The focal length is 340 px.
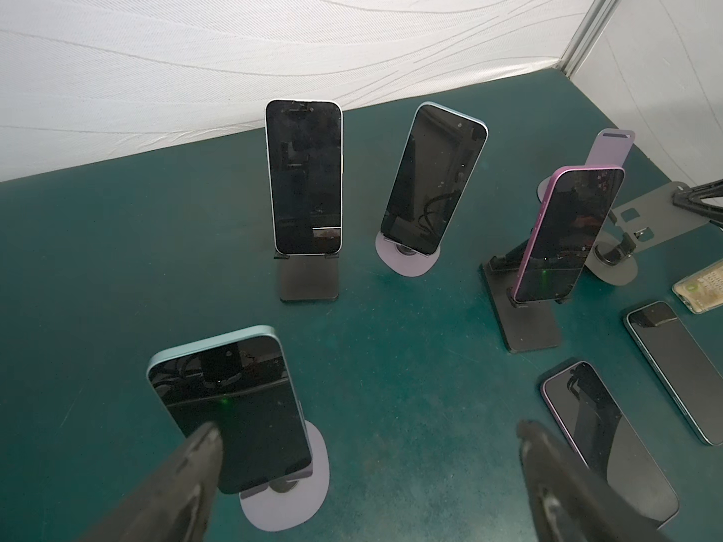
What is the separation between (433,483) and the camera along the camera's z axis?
0.336m

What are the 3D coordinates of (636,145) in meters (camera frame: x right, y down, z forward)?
(0.536, -0.229, 0.630)

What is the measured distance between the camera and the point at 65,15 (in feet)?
1.119

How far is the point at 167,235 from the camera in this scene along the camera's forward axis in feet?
1.414

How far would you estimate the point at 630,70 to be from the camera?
0.597 metres

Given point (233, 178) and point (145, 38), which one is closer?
point (145, 38)

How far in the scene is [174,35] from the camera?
0.391 m

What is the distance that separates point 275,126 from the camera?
30.5 centimetres

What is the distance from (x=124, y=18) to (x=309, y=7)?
210 mm

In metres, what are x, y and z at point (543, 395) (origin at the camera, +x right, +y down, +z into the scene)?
(0.202, 0.127, 0.374)

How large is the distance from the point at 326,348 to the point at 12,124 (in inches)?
18.00

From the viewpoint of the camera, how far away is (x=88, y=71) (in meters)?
0.391

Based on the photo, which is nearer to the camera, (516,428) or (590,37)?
(516,428)

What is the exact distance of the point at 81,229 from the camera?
1.397 feet

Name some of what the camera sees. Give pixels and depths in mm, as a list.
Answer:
- lilac round-based phone stand [290,504]: 319 mm
- teal phone [228,405]: 214 mm
- empty grey stand [642,218]: 387 mm

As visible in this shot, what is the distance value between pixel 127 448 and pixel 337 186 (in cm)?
30.7

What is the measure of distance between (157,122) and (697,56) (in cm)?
83.5
